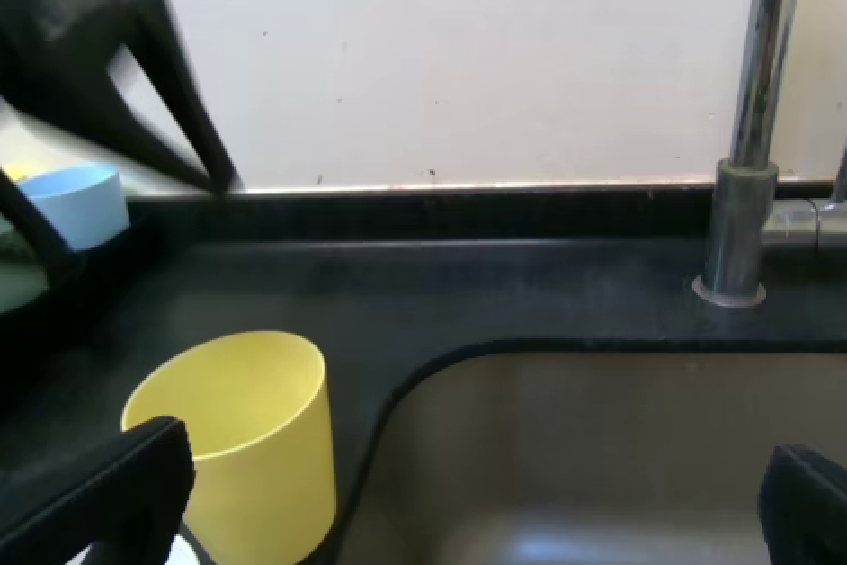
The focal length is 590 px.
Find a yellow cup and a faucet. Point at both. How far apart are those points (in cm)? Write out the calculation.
Yellow cup: pixel (240, 385), depth ~ 27.1 cm
Faucet: pixel (756, 222), depth ~ 37.5 cm
Gap across the image ~ 29.9 cm
Depth gap = 37.5 - 27.1 = 10.4 cm
Total distance = sqrt(gap across the image**2 + depth gap**2) = sqrt(29.9**2 + 10.4**2) = 31.7 cm
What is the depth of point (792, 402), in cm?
38.4
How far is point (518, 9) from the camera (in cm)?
43.9
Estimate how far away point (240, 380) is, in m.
0.270
